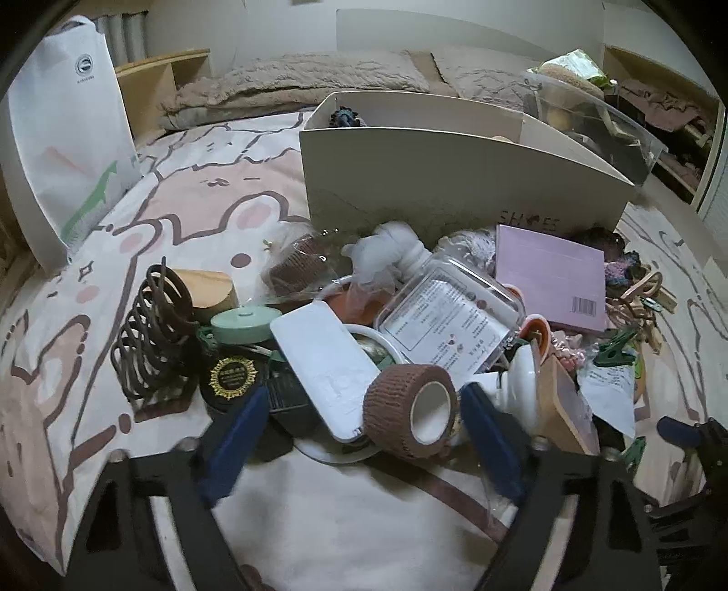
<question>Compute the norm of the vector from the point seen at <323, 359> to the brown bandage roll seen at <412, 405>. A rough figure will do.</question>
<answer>55 mm.</answer>
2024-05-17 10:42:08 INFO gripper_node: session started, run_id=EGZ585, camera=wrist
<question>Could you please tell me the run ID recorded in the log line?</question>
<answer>The run ID recorded in the log line is EGZ585.</answer>
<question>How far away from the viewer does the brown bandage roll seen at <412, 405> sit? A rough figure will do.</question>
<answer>108 mm.</answer>
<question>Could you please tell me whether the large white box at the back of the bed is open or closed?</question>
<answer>The large white box is open at the top.</answer>
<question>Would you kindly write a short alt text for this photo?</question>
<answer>Robot gripper facing a pile of household items on a bed</answer>
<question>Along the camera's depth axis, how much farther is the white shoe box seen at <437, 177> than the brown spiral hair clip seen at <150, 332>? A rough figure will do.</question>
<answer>44 mm.</answer>
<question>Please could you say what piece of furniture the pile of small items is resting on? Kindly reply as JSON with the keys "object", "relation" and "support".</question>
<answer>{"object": "pile of small items", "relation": "on", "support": "bed"}</answer>
